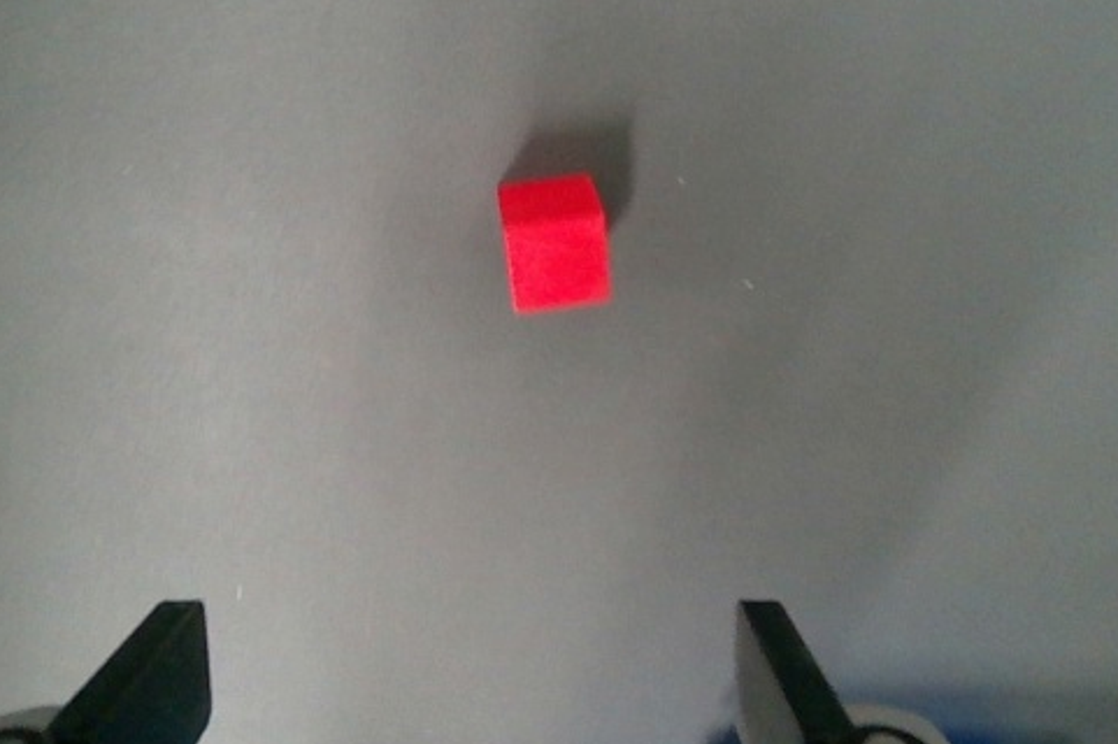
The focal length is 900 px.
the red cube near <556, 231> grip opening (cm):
4
